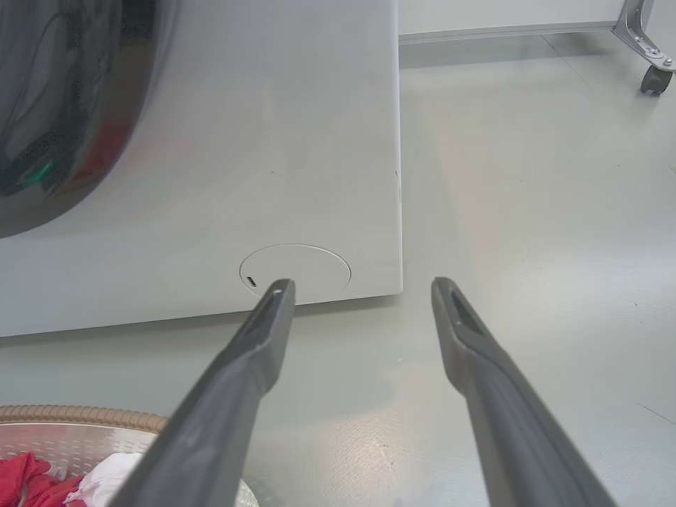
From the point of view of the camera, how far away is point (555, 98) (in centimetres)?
69.0

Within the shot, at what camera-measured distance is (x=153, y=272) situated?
356 millimetres

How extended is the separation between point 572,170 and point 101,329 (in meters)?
0.736

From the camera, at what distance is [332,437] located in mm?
344

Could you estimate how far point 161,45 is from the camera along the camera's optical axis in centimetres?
20.4

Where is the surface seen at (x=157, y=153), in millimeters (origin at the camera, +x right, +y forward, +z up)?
(-124, 259, 68)

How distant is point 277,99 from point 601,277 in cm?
43.5

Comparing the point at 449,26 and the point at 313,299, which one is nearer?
the point at 313,299

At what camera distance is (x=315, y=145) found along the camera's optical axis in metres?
0.256

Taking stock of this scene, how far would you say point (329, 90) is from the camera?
22.7cm

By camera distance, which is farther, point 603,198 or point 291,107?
point 603,198

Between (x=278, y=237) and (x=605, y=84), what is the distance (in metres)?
0.803

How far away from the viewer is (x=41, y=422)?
0.265 meters

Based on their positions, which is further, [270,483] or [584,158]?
[584,158]

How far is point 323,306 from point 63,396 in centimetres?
31.8

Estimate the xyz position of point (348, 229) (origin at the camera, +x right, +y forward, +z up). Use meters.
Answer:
(0.010, 0.322, 0.021)

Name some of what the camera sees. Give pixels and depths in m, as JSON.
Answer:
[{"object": "washing machine", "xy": [241, 177], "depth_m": 0.275}]

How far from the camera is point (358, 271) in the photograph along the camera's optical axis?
1.209 feet
